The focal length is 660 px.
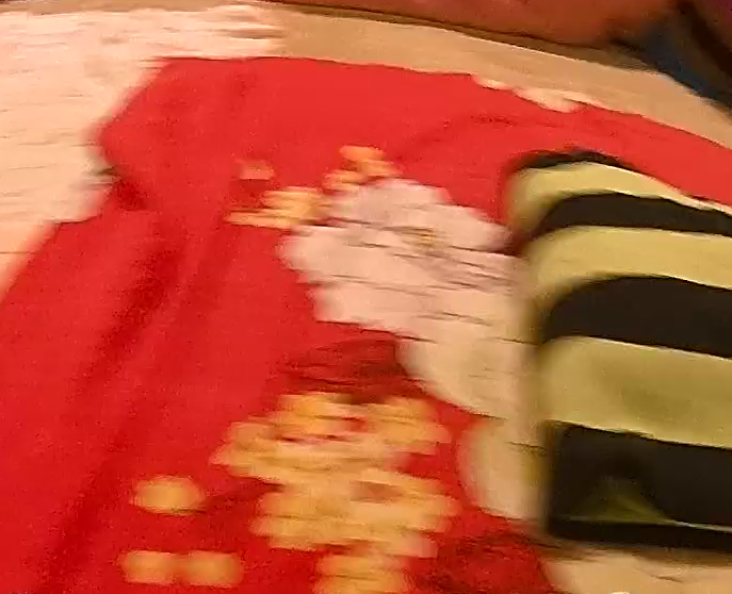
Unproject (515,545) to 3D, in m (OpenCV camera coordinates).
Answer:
(0.059, 0.094, 0.235)

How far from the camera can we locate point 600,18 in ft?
2.680

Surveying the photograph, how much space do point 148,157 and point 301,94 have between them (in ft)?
0.545

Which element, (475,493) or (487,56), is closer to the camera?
(475,493)

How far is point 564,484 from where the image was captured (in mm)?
233

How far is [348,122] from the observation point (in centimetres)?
48.6

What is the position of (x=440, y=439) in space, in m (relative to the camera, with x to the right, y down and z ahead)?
(0.032, 0.060, 0.274)

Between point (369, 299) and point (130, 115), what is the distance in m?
0.233

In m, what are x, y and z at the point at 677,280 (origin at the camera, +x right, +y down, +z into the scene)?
(0.150, -0.013, 0.294)

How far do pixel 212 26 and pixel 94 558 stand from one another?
0.659m

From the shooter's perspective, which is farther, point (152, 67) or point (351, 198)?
point (152, 67)

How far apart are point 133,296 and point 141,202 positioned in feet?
0.262

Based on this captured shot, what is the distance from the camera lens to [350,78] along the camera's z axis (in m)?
0.552

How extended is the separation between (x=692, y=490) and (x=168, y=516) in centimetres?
20.7

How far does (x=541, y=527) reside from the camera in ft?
0.785

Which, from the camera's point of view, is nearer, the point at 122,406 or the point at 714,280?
the point at 122,406

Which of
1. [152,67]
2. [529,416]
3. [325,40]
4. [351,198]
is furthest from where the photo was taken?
[325,40]

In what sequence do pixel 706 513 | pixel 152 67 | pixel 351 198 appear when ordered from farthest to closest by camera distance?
pixel 152 67, pixel 351 198, pixel 706 513

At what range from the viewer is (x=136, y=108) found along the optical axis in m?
0.447

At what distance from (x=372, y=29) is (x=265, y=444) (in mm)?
645

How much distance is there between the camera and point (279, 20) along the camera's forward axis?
0.759 m

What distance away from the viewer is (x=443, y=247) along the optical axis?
0.388 metres

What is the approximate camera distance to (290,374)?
28.9 centimetres
